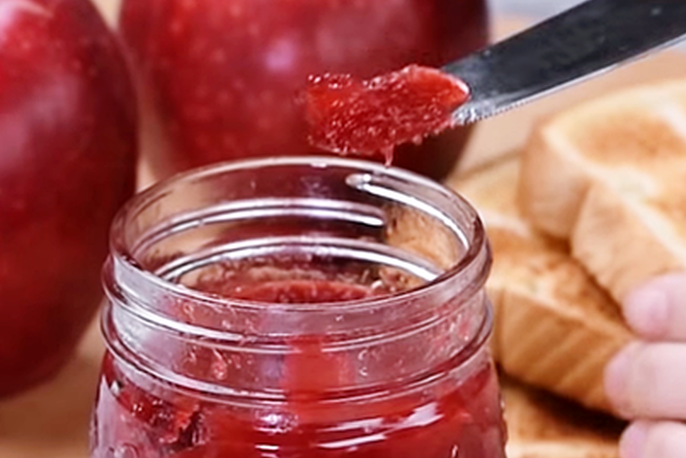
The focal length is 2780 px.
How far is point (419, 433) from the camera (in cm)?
49.8
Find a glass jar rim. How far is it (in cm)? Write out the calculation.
Position in the image: (317, 309)
Endpoints: (113, 251), (484, 237)
Size in pixels = sqrt((484 - 113)^2 + (251 - 237)^2) = 371 px
Physical size ≈ 6.7 cm
Distance = focal length * physical size / size in pixels = 2780 * 6.7 / 371 = 50.2 cm
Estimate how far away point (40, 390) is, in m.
0.626
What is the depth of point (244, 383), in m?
0.492
